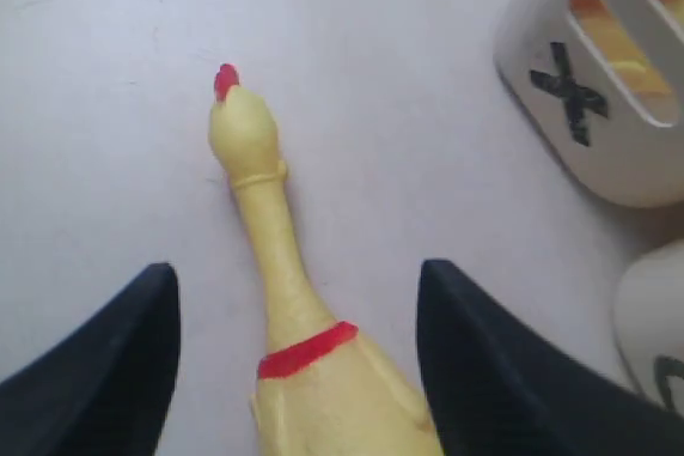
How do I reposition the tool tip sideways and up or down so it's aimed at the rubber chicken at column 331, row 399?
Right by 1.6 centimeters, then down by 12.7 centimeters.
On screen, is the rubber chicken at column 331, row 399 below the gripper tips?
Yes.
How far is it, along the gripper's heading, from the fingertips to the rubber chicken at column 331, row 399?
10.8 centimeters.
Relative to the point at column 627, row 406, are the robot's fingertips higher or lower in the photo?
Higher.
